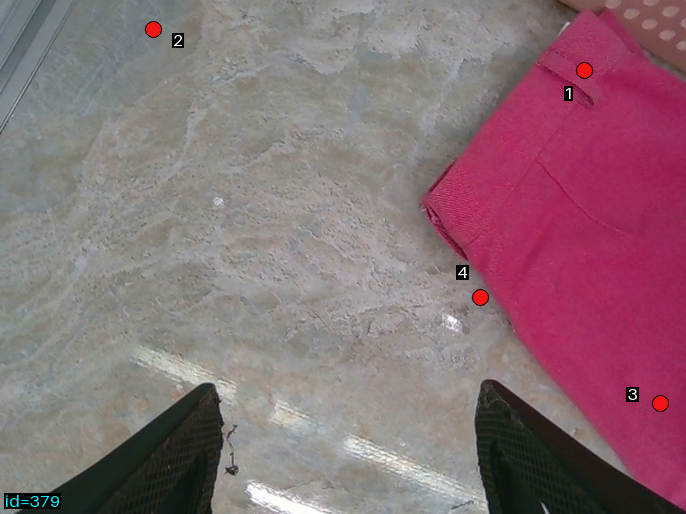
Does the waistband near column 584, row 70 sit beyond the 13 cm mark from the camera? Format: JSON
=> {"estimate": true}
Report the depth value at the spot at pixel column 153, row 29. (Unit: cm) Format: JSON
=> {"estimate_cm": 25.6}
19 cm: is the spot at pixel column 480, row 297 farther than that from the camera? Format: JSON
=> {"estimate": true}
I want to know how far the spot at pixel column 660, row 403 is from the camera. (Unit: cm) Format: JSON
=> {"estimate_cm": 28.4}
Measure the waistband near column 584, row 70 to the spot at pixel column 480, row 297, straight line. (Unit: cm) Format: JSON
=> {"estimate_cm": 16.0}
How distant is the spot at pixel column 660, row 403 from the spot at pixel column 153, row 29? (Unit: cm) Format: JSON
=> {"estimate_cm": 41.2}
